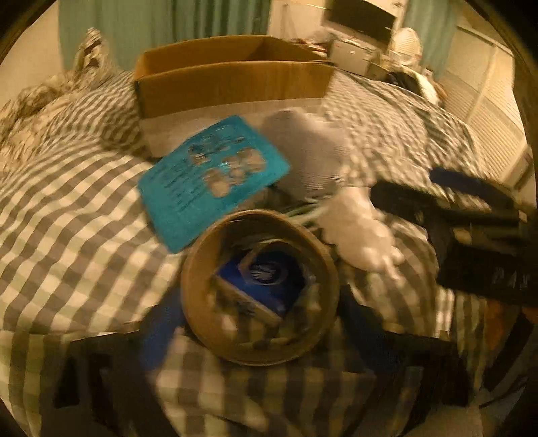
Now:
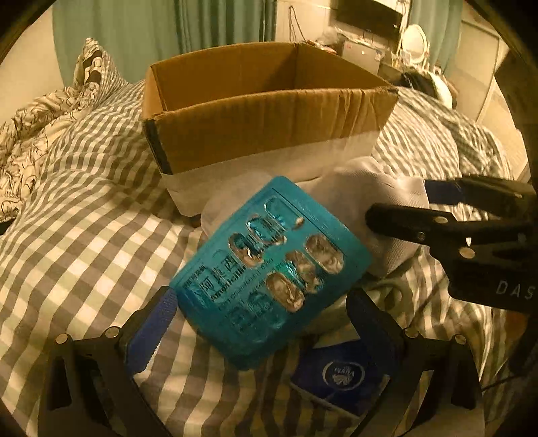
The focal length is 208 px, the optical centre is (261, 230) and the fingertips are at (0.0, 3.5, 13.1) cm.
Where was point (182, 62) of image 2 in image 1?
[168, 50]
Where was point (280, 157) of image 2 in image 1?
[235, 109]
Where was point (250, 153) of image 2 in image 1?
[210, 105]
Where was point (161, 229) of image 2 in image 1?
[133, 161]
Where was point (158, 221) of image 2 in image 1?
[133, 158]
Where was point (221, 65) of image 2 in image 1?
[199, 51]
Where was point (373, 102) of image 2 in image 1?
[309, 70]
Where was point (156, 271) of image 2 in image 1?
[122, 182]
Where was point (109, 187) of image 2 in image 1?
[101, 139]
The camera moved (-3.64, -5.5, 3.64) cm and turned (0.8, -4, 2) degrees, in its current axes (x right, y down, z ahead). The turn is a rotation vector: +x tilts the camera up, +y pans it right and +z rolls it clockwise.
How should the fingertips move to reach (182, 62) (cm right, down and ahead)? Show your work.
In image 1: (168, 50)
Lens distortion: too large to triangulate
Estimated depth: about 17.7 cm
Right of the camera: about -9.6 cm
Down from the camera: about -20.6 cm
From the fingertips = (right, down, depth) - fingertips = (-9.6, -20.6, 17.7) - (0.0, 3.5, 13.1) = (-9.6, -24.1, 4.6) cm
Between the fingers? no
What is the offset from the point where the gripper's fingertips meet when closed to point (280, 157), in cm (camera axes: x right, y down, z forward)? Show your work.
In image 1: (235, 109)
Lens distortion: too large to triangulate
Estimated depth: about 14.3 cm
Right of the camera: about 1.4 cm
Down from the camera: about -5.3 cm
From the fingertips = (right, down, depth) - fingertips = (1.4, -5.3, 14.3) - (0.0, 3.5, 13.1) = (1.4, -8.8, 1.2) cm
Between the fingers? no
